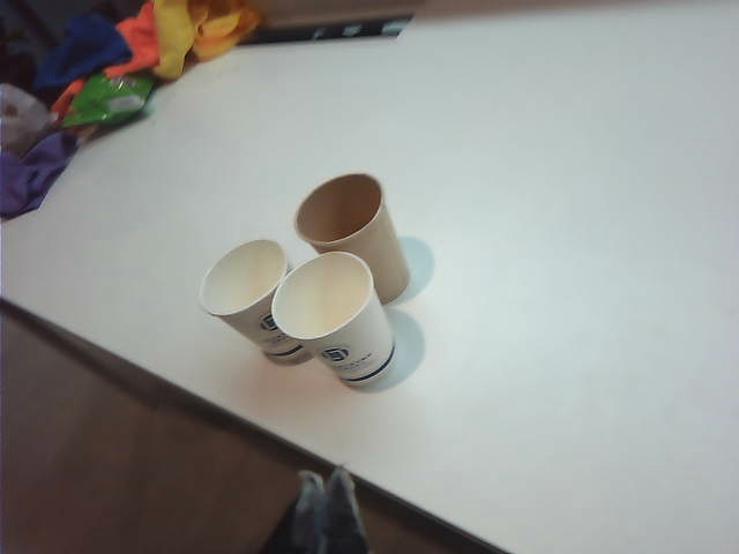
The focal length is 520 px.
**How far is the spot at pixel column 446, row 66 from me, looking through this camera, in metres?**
0.658 m from the camera.

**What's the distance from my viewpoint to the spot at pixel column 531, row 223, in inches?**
Estimated at 17.5 in.

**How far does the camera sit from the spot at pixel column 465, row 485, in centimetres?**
32.8 cm from the camera.

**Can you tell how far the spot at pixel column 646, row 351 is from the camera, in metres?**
Close to 0.343 m.

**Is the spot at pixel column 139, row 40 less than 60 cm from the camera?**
no

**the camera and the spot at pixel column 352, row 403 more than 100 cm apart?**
no

